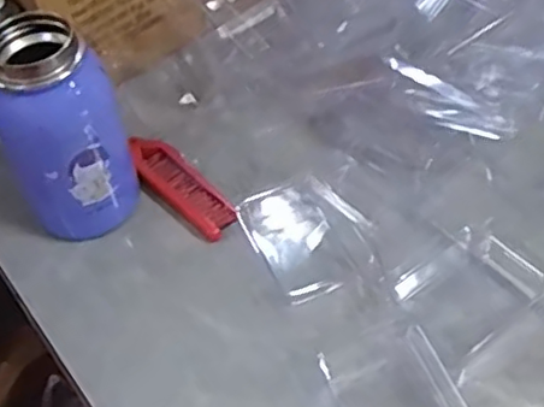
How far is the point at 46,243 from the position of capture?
19.53 inches

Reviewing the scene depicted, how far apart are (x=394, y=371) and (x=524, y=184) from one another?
0.166m

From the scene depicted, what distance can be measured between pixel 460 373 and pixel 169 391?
16.4 cm

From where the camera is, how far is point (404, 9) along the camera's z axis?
536mm

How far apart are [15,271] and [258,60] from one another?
23.4cm

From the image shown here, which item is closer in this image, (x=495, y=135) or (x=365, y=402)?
(x=365, y=402)

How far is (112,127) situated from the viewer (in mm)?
474

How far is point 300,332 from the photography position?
0.445m

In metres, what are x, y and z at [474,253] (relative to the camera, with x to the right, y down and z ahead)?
(0.125, 0.031, 0.467)

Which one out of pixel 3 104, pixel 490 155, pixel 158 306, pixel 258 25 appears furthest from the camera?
pixel 258 25

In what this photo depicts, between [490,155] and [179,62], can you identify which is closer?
[490,155]

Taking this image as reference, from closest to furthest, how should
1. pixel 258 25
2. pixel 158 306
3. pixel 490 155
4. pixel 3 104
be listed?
1. pixel 3 104
2. pixel 158 306
3. pixel 490 155
4. pixel 258 25

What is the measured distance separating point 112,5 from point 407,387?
1.151ft

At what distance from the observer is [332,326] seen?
0.446m

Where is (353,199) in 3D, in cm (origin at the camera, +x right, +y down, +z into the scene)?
(5.5, -0.3, 50.5)

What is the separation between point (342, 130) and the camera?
0.529 meters

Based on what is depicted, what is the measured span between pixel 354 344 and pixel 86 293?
17.2cm

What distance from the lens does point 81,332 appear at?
1.468ft

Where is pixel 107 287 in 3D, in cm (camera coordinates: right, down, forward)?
(-10.6, 5.4, 47.2)

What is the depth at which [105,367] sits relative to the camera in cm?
43.1

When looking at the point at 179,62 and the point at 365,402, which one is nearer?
the point at 365,402

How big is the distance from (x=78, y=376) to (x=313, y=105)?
0.251 m

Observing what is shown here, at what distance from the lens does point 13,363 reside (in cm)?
71.4
